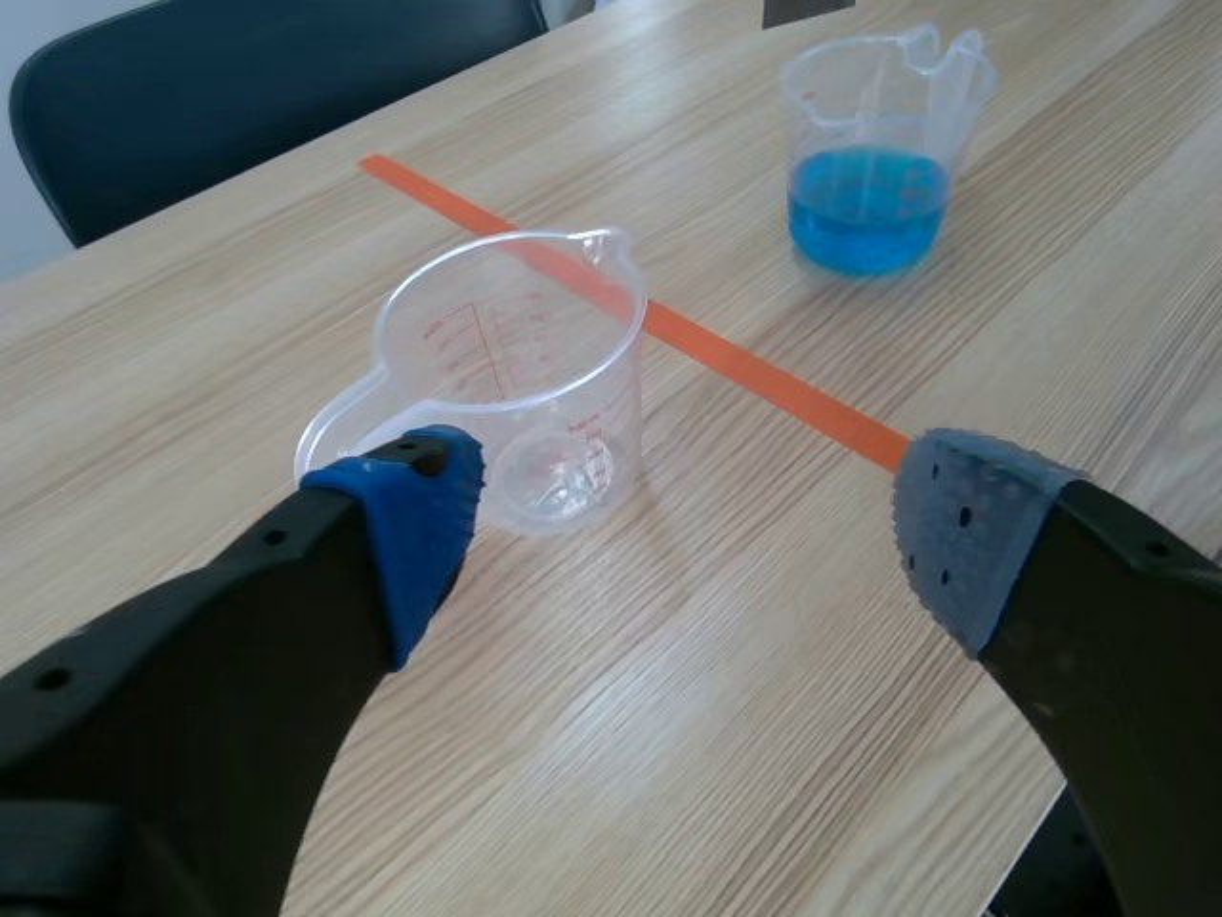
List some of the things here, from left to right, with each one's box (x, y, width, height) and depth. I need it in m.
1. black chair: [10, 0, 536, 246]; 0.554 m
2. clear plastic measuring cup: [294, 229, 353, 304]; 0.314 m
3. orange tape strip: [361, 155, 548, 317]; 0.316 m
4. clear plastic measuring cup: [781, 23, 216, 252]; 0.338 m

